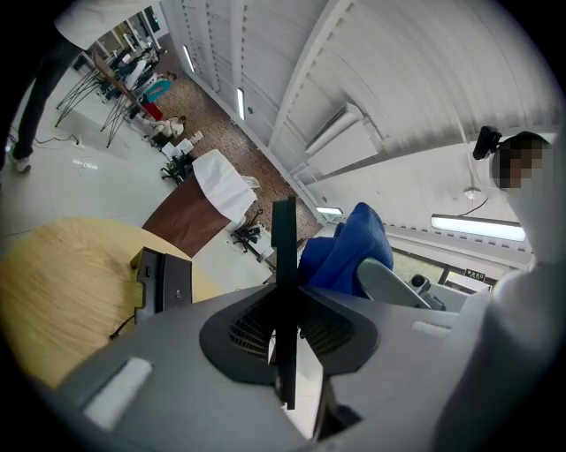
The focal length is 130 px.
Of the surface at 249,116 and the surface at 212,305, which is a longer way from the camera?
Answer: The surface at 249,116.
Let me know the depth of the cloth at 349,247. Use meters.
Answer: About 0.10 m.
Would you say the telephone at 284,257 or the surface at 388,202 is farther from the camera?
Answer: The surface at 388,202.
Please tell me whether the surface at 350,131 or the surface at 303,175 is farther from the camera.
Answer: The surface at 303,175.
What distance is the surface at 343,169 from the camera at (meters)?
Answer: About 2.53 m.
